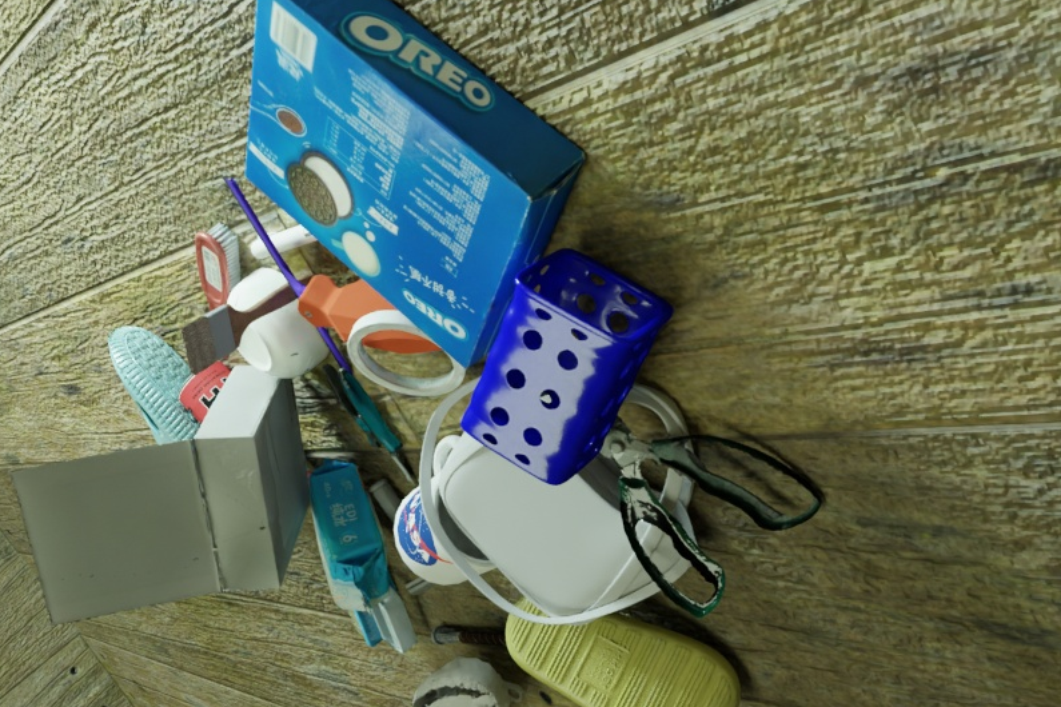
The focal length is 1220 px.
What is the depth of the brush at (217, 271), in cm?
118.1
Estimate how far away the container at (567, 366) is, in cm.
77.2
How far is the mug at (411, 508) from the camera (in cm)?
104.4
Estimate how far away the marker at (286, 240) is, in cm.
103.0
